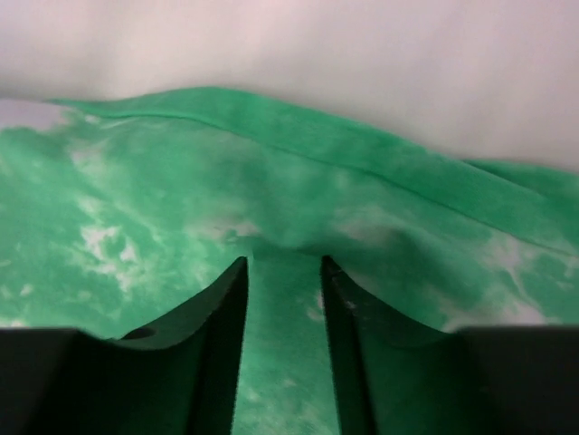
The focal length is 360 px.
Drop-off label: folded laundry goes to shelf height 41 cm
Prompt: Has the spot seen at x=182, y=181 got more than 4 inches of space between it and the camera?
Response: Yes

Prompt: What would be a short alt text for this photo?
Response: Gripper above green and white mottled fabric

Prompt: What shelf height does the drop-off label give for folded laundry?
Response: 41 cm

Prompt: Camera distance of the spot at pixel x=67, y=24 (inches)?
Response: 6.6 inches

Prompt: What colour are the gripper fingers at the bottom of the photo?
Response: The gripper fingers are black.

Prompt: How distant is the spot at pixel x=67, y=24 from the spot at pixel x=16, y=215 (inches)?
Response: 3.7 inches

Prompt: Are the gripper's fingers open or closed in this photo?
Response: open

Prompt: what is distance of the spot at pixel x=243, y=52 to the camera
Report lengths in inches.
Response: 6.1 inches

